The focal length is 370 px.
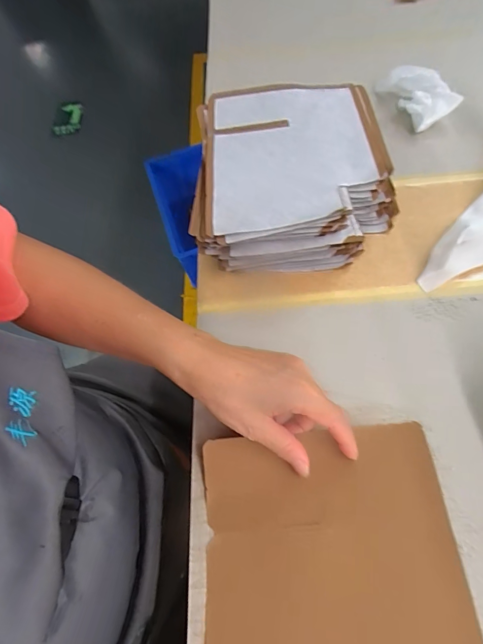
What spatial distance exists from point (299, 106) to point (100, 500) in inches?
19.08

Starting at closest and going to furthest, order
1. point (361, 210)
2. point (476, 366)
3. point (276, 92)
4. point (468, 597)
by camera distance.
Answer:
1. point (468, 597)
2. point (476, 366)
3. point (361, 210)
4. point (276, 92)

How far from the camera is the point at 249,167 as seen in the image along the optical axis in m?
0.428

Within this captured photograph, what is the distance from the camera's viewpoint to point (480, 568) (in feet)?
0.838

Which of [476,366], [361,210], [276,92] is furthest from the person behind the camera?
[276,92]

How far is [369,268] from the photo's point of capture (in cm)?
40.5

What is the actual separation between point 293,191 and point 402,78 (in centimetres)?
29.4

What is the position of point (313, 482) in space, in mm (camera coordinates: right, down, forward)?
(62, 135, 300)

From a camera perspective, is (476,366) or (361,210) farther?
(361,210)

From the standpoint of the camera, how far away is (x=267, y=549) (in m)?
0.286

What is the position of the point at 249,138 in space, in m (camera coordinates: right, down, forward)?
(0.013, -0.221, 0.455)

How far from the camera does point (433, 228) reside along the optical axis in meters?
0.418

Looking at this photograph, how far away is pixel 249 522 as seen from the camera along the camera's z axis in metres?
0.295

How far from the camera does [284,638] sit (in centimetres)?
25.7

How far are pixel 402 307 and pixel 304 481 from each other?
0.670 ft

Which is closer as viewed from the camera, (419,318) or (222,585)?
(222,585)

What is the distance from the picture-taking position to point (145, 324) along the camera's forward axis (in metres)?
0.307

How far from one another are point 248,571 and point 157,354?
18.4 cm

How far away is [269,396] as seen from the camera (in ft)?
0.903

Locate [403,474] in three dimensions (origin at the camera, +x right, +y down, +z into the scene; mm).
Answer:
(137, 128, 291)

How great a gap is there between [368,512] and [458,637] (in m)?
0.096
